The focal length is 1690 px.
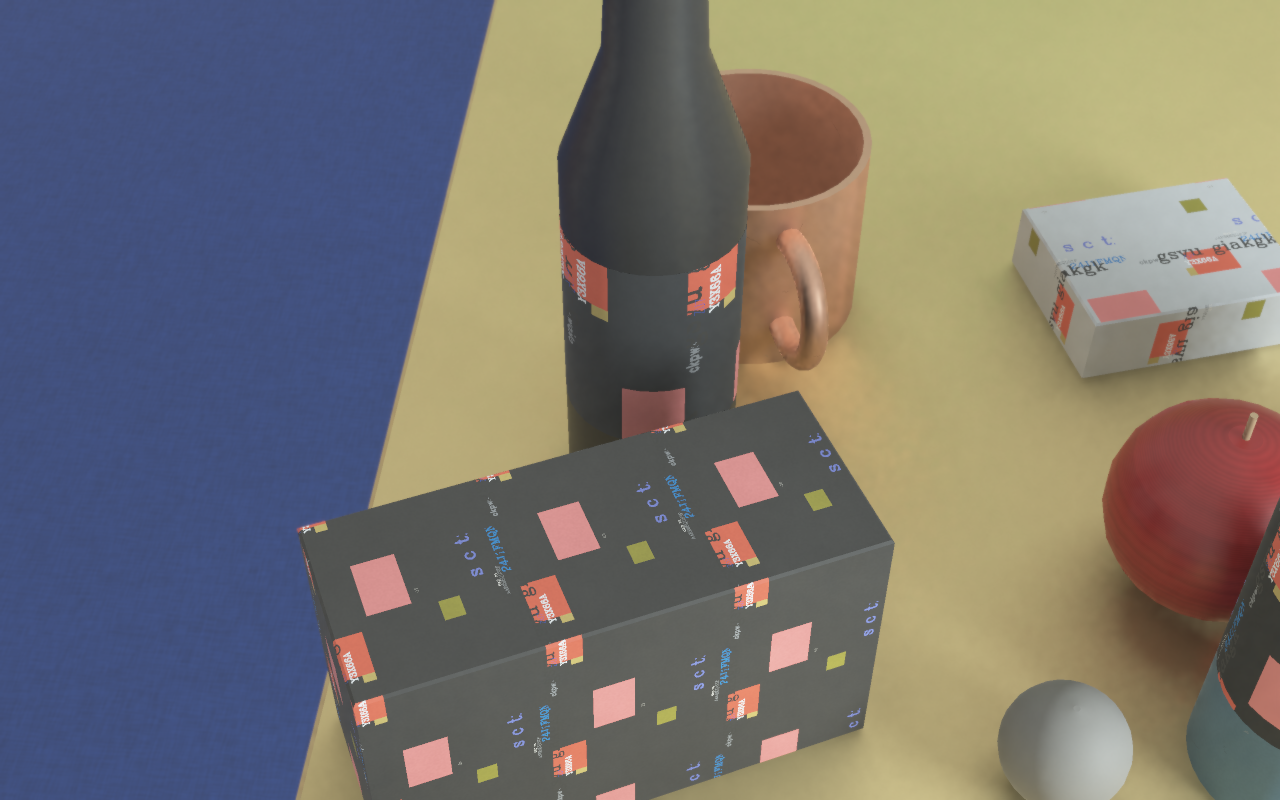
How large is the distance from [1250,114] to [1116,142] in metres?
0.069

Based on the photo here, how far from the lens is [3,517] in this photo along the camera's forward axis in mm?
1413

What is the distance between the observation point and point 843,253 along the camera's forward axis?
638mm

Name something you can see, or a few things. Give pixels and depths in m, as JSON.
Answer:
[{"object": "ball", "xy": [1065, 743], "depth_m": 0.493}]

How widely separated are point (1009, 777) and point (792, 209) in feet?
0.699

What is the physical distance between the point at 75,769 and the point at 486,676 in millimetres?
902

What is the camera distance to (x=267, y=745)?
1.257m

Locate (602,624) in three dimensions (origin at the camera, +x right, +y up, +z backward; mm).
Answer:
(-10, -60, -452)

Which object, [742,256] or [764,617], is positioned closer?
[764,617]

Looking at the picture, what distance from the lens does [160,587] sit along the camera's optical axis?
1361mm

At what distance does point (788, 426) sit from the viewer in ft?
1.654

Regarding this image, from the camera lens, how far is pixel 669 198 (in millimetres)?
501

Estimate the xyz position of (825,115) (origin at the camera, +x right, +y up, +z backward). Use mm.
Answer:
(73, 111, -661)

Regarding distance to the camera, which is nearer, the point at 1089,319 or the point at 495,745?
the point at 495,745

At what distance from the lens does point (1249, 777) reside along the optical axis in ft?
1.652

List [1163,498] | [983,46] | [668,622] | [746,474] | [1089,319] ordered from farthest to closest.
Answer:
[983,46] → [1089,319] → [1163,498] → [746,474] → [668,622]

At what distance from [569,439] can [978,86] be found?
0.996 ft

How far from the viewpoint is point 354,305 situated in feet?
5.246
